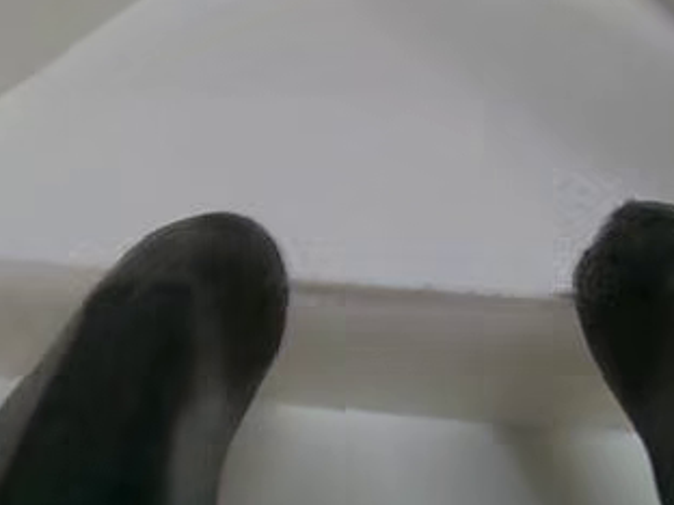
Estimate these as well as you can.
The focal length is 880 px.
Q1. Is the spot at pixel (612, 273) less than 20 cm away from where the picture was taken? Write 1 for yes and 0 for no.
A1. 1

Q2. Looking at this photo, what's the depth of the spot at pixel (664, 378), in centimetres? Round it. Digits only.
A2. 8

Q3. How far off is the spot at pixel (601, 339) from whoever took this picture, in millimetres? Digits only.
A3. 94

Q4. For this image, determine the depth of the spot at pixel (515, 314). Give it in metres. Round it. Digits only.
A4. 0.10

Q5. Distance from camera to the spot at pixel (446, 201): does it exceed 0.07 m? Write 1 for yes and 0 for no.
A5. 1

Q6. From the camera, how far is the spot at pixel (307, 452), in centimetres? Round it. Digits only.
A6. 12

